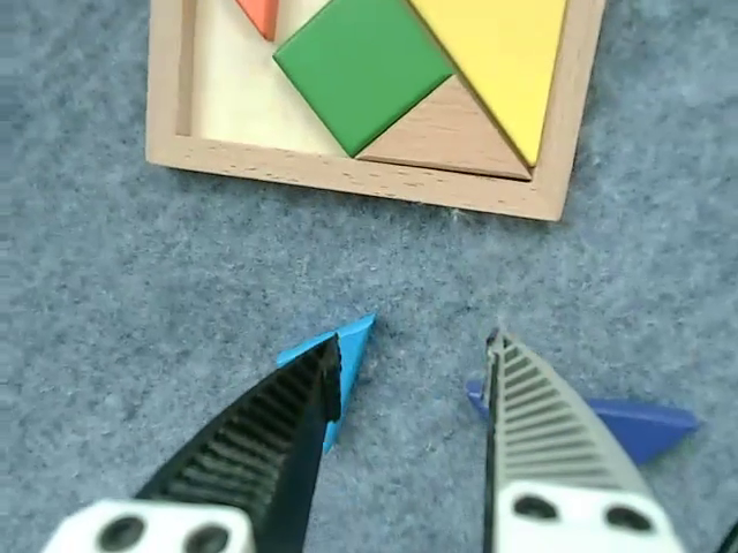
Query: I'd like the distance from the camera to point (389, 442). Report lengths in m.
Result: Estimated at 0.170 m.
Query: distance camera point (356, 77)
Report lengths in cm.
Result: Around 13.9 cm.
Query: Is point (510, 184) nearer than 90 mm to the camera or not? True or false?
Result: false
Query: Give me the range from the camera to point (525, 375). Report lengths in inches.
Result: 4.2 in from the camera.
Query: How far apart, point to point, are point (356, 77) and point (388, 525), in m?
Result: Straight line: 0.142 m.
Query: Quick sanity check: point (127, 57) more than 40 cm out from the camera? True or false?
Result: false
